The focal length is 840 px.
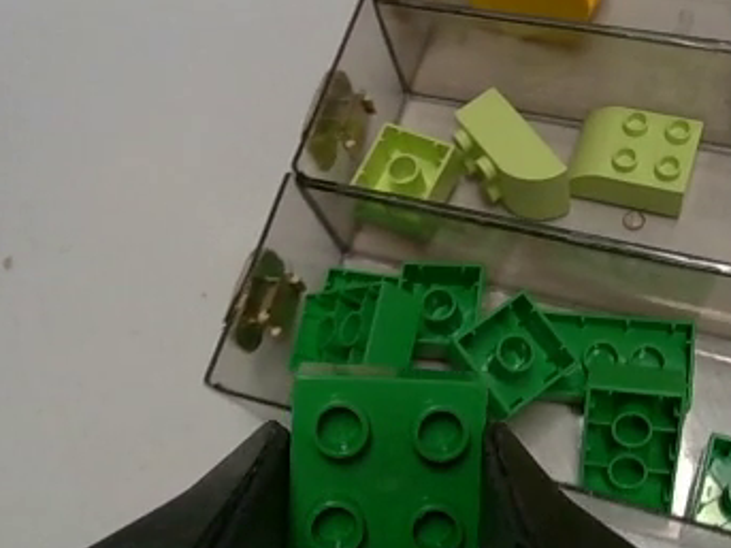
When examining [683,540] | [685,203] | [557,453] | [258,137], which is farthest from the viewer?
[258,137]

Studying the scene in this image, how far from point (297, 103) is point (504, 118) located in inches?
4.37

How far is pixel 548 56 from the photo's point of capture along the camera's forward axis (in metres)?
0.316

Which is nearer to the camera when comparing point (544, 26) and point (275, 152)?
point (544, 26)

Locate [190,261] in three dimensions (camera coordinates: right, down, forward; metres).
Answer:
(-0.075, -0.005, 0.371)

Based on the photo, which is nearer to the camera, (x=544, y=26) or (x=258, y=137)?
(x=544, y=26)

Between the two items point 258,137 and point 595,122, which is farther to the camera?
point 258,137

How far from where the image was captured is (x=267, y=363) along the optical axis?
0.302m

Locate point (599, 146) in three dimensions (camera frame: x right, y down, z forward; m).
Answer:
(0.090, -0.049, 0.321)

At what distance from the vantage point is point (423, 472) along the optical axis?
130 mm

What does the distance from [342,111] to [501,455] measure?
218 millimetres

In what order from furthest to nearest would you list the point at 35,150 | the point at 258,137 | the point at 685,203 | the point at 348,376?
the point at 35,150, the point at 258,137, the point at 685,203, the point at 348,376

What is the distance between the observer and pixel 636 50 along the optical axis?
0.295 meters

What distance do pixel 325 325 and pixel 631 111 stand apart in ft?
0.468

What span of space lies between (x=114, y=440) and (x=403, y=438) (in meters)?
0.245

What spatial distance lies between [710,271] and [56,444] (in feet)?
0.871

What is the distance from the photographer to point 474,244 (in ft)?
0.964

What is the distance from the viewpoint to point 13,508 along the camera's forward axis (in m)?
0.345

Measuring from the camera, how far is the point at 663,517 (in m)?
0.238

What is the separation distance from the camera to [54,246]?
0.394 metres

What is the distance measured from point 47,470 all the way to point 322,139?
178mm

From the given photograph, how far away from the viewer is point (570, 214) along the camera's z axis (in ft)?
1.095

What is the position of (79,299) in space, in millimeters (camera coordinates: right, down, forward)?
(-126, 12, 378)
